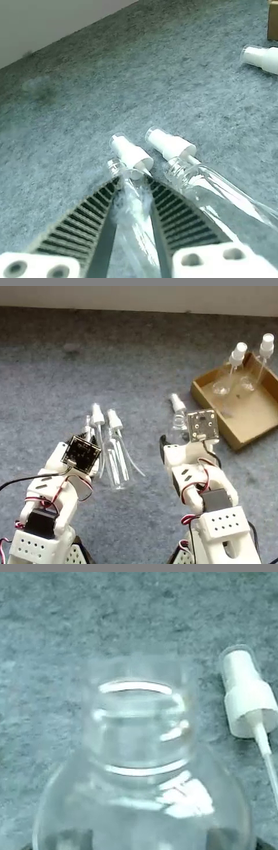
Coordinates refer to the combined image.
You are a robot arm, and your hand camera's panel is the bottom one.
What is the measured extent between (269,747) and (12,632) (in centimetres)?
15.3

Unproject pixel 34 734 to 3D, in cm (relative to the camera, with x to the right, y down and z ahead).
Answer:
(-5.0, 1.1, 22.6)

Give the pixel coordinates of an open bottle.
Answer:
(142, 825)

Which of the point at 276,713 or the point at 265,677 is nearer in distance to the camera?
the point at 276,713

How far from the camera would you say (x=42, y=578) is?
0.287 m

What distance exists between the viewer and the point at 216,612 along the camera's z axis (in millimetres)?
259

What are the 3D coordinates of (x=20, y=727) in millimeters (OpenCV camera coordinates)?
(-58, 8, 229)

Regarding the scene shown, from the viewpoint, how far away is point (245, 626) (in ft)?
0.825

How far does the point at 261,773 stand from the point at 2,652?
0.496ft

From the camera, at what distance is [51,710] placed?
0.764ft

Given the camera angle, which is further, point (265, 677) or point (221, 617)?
point (221, 617)

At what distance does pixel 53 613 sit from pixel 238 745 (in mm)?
131

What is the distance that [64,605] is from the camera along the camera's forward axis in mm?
273

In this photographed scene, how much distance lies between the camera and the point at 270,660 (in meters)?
0.237

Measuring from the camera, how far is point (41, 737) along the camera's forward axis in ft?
0.738

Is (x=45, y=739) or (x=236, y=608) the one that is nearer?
(x=45, y=739)

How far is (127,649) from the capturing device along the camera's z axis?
25.0 cm

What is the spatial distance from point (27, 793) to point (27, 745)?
25 mm
